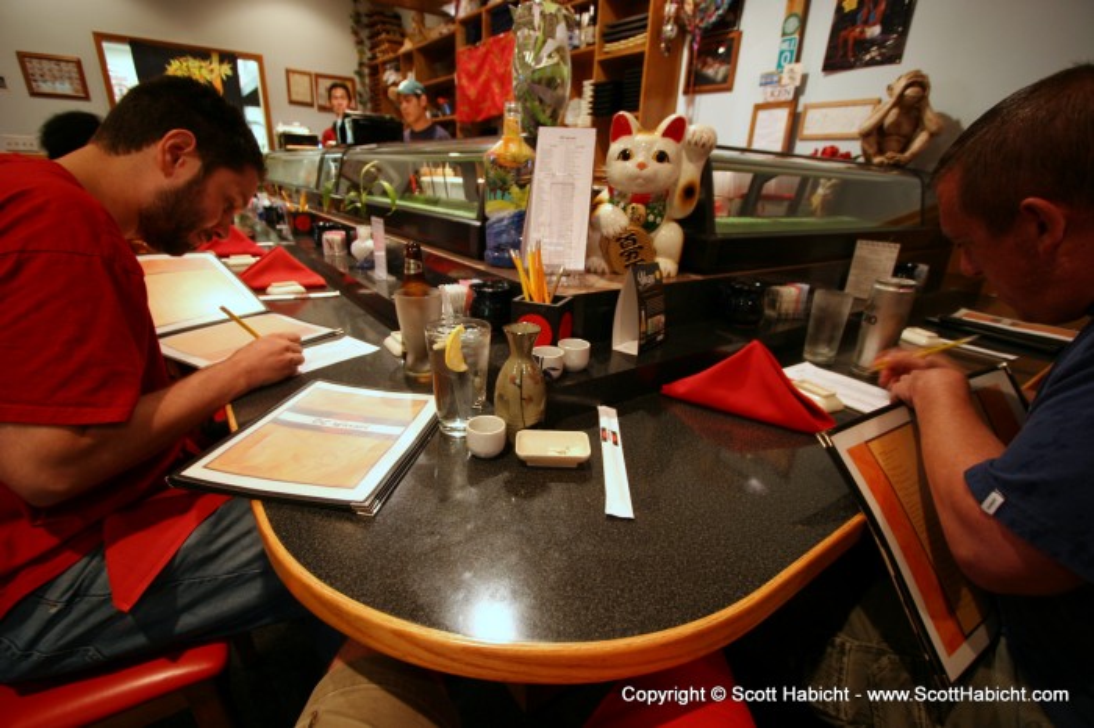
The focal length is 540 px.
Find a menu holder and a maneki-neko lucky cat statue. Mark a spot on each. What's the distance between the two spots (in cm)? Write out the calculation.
Menu holder: at (918, 521), depth ≈ 54.3 cm
Maneki-neko lucky cat statue: at (647, 194), depth ≈ 90.5 cm
Difference in the image plane ≈ 48.5 cm
Depth difference = 90.5 − 54.3 = 36.2 cm
Straight-line distance = √(difference in the image plane² + depth difference²) = √(48.5² + 36.2²) = 60.5 cm
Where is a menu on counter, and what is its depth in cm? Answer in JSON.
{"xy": [321, 449], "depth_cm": 60.2}
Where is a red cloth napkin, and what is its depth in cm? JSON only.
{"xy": [752, 391], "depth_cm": 72.5}
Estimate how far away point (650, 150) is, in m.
0.866
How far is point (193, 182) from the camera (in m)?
0.741
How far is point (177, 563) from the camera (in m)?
0.598
